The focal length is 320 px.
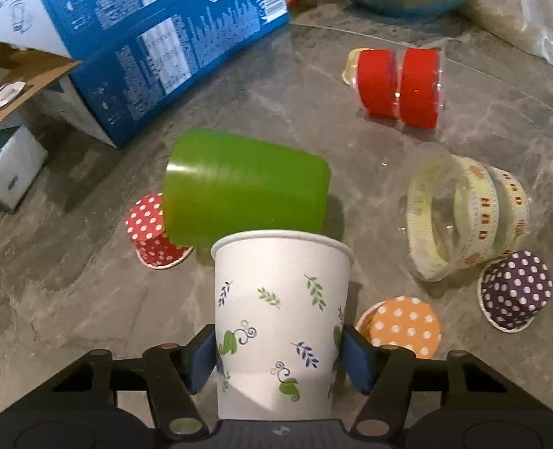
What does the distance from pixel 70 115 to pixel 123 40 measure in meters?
0.111

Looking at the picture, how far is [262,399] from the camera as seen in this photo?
10.9 cm

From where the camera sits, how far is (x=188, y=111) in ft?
0.985

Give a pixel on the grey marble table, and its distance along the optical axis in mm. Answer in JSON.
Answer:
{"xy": [65, 298], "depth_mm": 207}

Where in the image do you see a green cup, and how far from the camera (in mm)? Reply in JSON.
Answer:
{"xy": [244, 192], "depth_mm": 157}

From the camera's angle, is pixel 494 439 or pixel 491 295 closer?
pixel 494 439

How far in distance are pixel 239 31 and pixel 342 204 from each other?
0.269 meters

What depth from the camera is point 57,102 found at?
25.9cm

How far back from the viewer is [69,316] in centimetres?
19.8

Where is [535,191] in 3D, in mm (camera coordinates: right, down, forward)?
(219, -36, 202)

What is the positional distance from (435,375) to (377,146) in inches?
7.76

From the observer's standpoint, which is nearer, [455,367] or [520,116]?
[455,367]

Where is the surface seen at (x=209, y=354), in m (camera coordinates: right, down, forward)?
(-0.028, 0.054, 0.122)

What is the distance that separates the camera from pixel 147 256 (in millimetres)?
202

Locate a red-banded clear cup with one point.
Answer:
[399, 81]

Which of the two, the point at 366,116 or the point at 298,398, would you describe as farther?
the point at 366,116

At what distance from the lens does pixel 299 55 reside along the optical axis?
334 mm

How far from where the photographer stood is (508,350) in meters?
0.147

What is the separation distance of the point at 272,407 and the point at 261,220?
89 millimetres

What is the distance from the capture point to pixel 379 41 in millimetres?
340

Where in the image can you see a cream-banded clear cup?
[465, 217]
